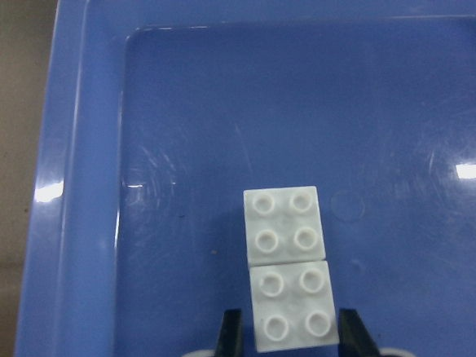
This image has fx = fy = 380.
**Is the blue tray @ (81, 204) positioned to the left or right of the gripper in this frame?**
left

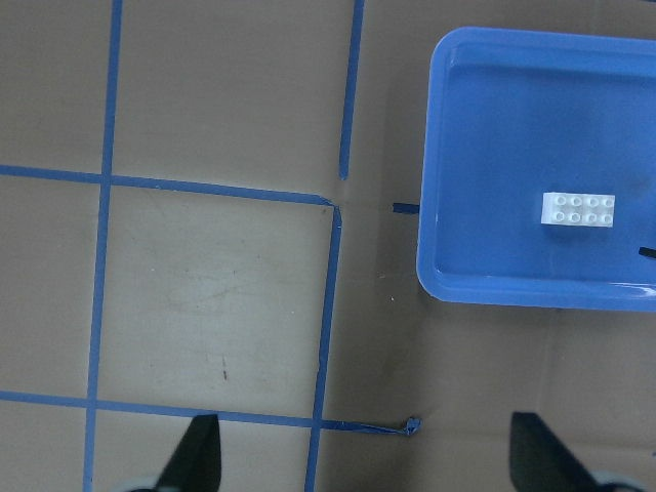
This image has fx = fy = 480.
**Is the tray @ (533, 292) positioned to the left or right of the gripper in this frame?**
right

